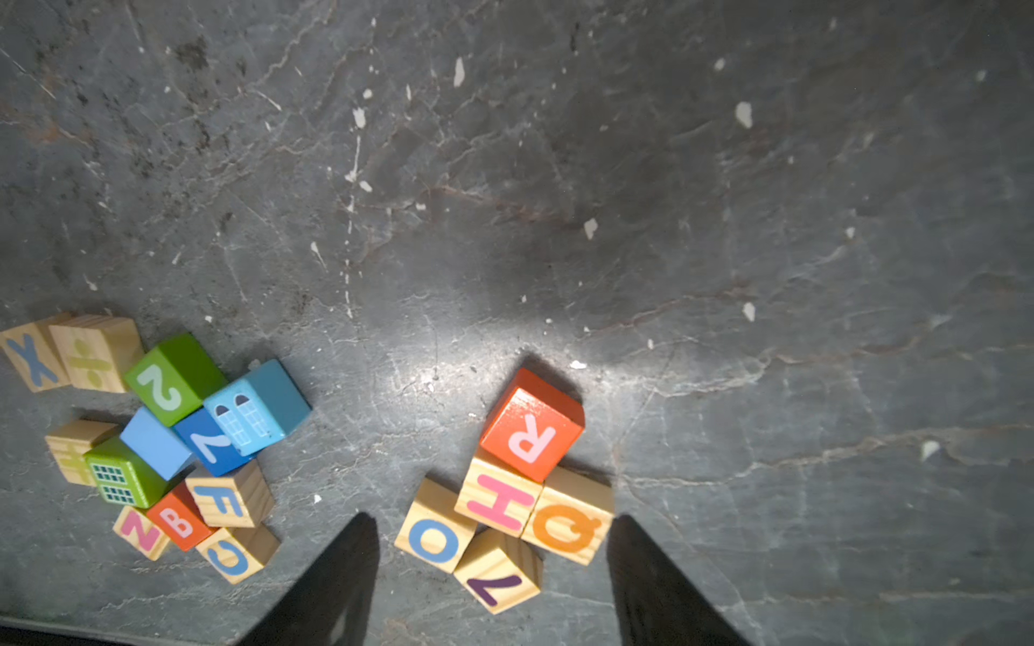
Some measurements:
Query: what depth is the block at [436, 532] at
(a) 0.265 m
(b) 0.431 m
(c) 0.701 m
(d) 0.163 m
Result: d
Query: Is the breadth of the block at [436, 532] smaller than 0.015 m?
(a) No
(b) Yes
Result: a
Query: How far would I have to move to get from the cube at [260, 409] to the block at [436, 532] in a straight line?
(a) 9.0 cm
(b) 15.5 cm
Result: a
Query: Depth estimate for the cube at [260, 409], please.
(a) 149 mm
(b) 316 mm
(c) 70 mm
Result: a
